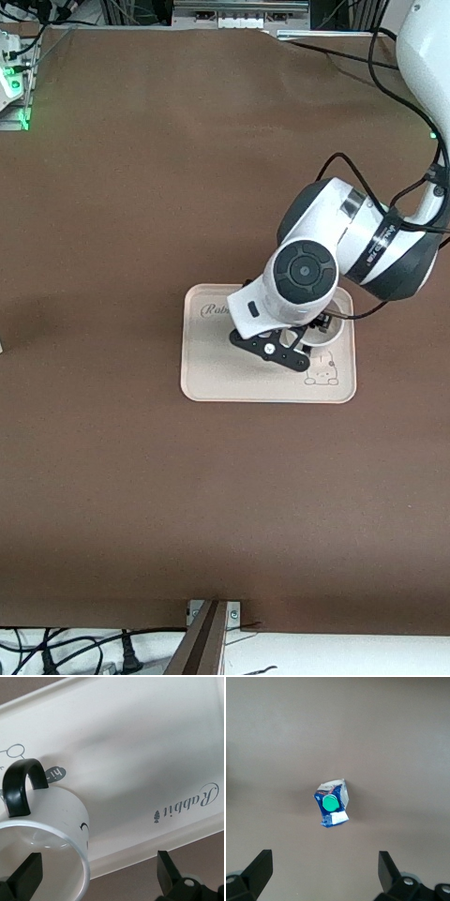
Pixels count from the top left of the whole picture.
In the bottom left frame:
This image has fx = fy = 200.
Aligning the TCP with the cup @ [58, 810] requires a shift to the left.
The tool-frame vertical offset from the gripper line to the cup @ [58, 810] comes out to 3.8 centimeters up.
